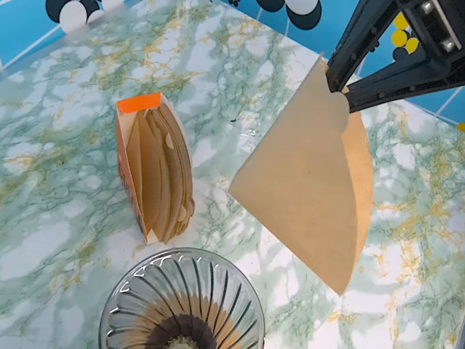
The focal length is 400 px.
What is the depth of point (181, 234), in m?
0.490
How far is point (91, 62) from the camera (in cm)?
63.7
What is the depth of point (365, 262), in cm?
50.9
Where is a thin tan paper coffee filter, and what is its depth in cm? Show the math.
Location: (304, 181)
Endpoints: (268, 132), (372, 206)
Span in the image = sqrt((372 - 268)^2 + (206 - 132)^2) = 128 px
Physical span ≈ 7.0 cm
Distance from the camera = focal length * physical span / span in the image = 400 * 7.0 / 128 = 21.9 cm
